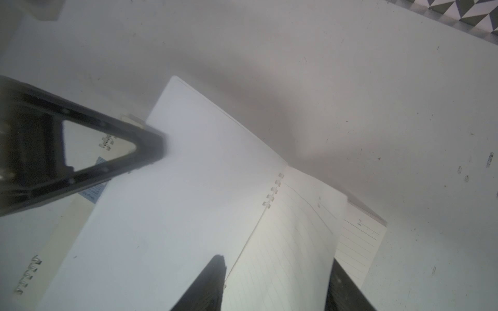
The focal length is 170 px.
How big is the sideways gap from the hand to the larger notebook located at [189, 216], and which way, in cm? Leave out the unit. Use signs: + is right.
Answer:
-6.5
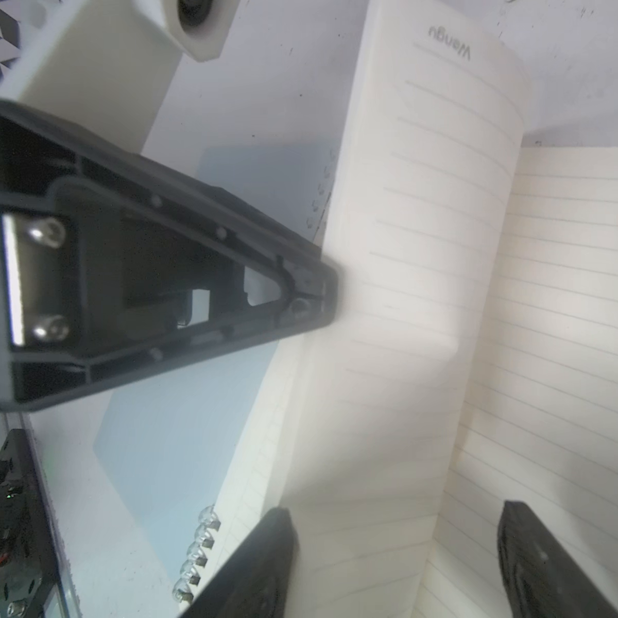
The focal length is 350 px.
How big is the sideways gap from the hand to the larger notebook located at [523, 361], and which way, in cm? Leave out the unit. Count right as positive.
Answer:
+5.5
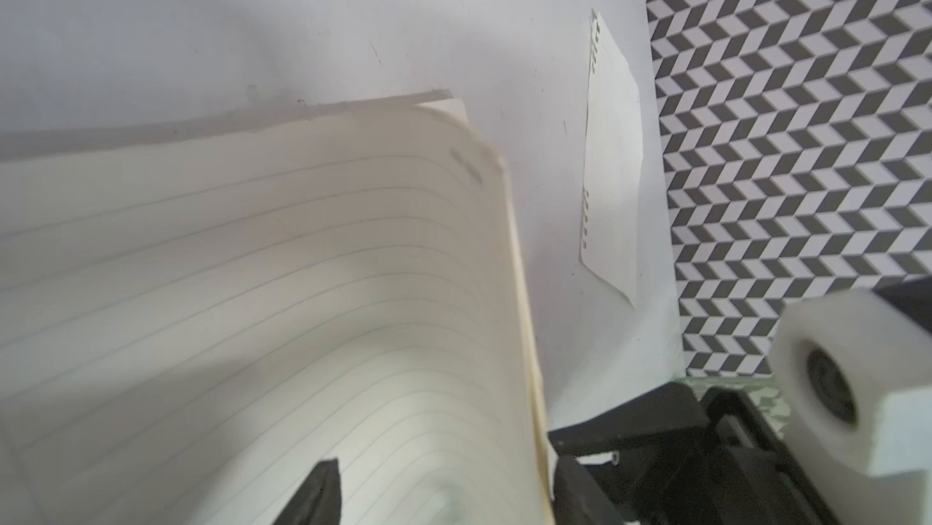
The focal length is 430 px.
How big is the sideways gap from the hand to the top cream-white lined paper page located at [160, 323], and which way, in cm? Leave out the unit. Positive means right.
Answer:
-5.5
